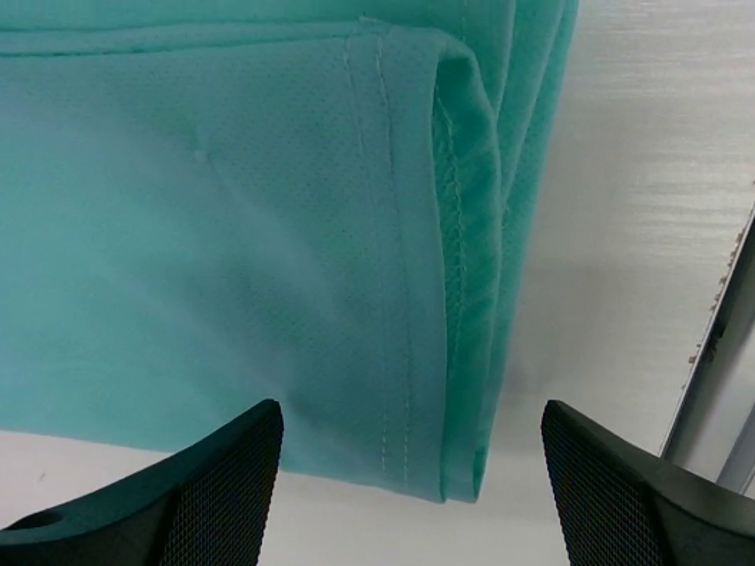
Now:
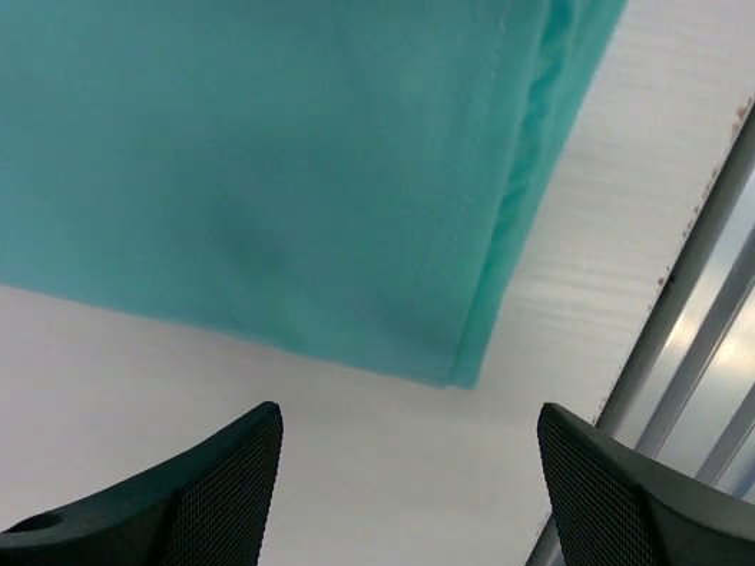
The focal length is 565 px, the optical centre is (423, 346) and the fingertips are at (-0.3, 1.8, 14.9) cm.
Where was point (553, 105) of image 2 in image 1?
[497, 209]
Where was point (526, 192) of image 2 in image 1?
[490, 305]
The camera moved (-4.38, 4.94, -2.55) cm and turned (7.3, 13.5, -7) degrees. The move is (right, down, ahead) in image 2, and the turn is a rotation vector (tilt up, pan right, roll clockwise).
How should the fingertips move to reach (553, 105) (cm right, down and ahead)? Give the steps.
Same point in image 1: (497, 209)
Lens distortion: small
Without the rotation = (497, 209) rotated by (-7.3, -13.5, 7) degrees = (375, 286)
Shift in y = 286 - 105 = 181 px
Pixels from centre = 286 - 346 = -60 px
Depth = (focal length · move down - pixels from centre · move ahead) / shift = (565 · 4.94 - (-60) · (-2.55)) / 181 = (2791.1 - 153) / 181 = 2638.1 / 181 = 14.6 cm
Right of the camera = (x - centre x) · depth / focal length = (553 - 423) · 14.6 / 565 = 3.4 cm
Down from the camera = (y - centre y) · depth / focal length = (105 - 346) · 14.6 / 565 = -6.2 cm
From the fingertips = (right, down, depth) - fingertips = (3.4, -6.2, 14.6) - (-0.3, 1.8, 14.9) = (3.7, -8.0, -0.3) cm
Between the fingers? no
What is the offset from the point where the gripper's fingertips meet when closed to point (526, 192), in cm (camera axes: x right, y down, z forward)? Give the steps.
Same point in image 1: (490, 305)
Lens distortion: small
Without the rotation = (490, 305) rotated by (-7.3, -13.5, 7) degrees = (356, 378)
Shift in y = 378 - 192 = 186 px
Pixels from centre = 378 - 346 = 32 px
Depth = (focal length · move down - pixels from centre · move ahead) / shift = (565 · 4.94 - 32 · (-2.55)) / 186 = (2791.1 - (-81.6)) / 186 = 2872.7 / 186 = 15.4 cm
Right of the camera = (x - centre x) · depth / focal length = (526 - 423) · 15.4 / 565 = 2.8 cm
Down from the camera = (y - centre y) · depth / focal length = (192 - 346) · 15.4 / 565 = -4.2 cm
From the fingertips = (right, down, depth) - fingertips = (2.8, -4.2, 15.4) - (-0.3, 1.8, 14.9) = (3.1, -6.0, 0.5) cm
Between the fingers? no
